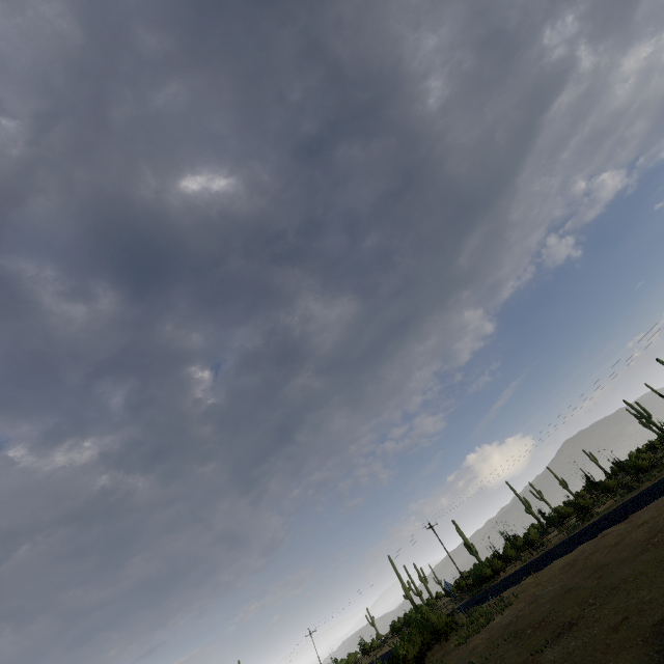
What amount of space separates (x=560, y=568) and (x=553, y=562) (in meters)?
3.46

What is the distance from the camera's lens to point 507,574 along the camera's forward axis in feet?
112

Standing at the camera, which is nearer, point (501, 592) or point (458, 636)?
point (458, 636)

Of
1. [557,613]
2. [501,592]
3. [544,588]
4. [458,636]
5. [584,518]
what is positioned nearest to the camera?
[557,613]

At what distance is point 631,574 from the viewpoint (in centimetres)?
1190

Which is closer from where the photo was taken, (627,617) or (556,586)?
(627,617)

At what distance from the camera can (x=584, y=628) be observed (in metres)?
10.5

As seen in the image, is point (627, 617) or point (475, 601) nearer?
point (627, 617)

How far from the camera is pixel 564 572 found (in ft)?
59.9

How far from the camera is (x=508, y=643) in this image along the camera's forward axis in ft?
46.7

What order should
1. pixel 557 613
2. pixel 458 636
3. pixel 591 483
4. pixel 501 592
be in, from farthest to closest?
pixel 591 483 → pixel 501 592 → pixel 458 636 → pixel 557 613

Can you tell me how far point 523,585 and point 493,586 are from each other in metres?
12.5

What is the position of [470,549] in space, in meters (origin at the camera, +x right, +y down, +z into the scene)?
(23.21, 36.42, 55.62)

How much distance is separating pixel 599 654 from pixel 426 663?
14760 millimetres

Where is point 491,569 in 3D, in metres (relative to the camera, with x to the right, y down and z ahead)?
(17.58, 26.17, 36.66)

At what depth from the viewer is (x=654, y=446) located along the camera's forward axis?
170 feet

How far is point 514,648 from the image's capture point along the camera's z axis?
13328 mm

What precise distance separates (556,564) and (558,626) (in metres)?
11.7

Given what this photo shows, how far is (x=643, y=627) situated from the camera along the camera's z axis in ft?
27.5

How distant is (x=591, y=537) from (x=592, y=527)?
479 cm

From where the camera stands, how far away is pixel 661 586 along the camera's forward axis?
9.57 m

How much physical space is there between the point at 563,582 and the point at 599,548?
3.20 m

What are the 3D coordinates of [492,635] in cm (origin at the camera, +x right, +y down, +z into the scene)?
(816, 1545, 1691)
